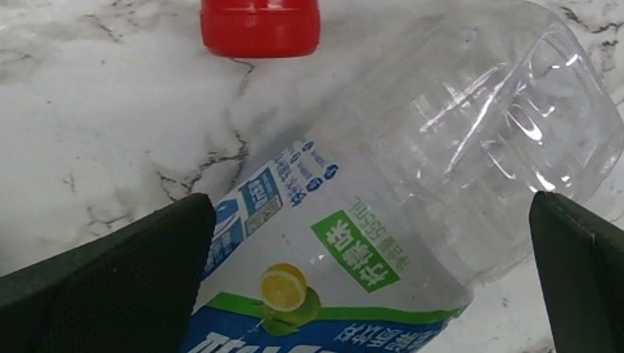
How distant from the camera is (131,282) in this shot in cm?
11.1

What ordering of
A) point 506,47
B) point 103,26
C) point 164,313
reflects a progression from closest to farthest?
point 164,313, point 506,47, point 103,26

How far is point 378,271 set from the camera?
14.0 centimetres

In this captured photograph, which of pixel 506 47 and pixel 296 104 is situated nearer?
pixel 506 47

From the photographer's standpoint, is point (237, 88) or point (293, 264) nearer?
point (293, 264)

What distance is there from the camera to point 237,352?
0.147 meters

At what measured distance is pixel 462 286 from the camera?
0.147 meters

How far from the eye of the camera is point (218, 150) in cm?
19.6

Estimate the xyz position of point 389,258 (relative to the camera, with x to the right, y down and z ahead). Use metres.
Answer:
(0.020, 0.020, 0.140)

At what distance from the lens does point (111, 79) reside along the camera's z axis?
0.611ft

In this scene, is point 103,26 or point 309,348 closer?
point 309,348

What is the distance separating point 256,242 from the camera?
0.489 feet

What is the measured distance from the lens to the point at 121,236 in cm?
11.7

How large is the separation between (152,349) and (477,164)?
94 mm

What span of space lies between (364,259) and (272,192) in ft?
0.105

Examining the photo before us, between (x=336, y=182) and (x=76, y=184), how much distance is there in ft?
0.313

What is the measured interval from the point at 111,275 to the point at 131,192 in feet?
0.318

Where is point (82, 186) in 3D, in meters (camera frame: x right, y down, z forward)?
(-0.073, 0.003, 0.195)

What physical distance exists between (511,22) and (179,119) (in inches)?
4.47

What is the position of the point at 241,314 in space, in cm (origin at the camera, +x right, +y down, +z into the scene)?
(-1.7, 3.4, 14.6)

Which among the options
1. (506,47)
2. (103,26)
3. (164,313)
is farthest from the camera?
(103,26)

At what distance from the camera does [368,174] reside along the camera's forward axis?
14.4cm

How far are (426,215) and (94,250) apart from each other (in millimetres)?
78
